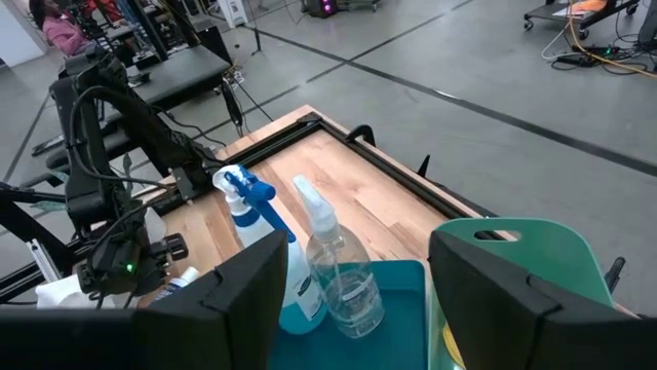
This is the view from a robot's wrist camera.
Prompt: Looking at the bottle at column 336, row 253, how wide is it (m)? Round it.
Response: About 0.07 metres across.

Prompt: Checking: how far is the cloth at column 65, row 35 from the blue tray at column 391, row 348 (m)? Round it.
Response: About 4.52 metres, straight-line.

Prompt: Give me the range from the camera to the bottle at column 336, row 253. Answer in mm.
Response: Around 402 millimetres.

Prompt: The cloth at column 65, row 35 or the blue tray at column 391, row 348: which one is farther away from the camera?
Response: The cloth is farther.

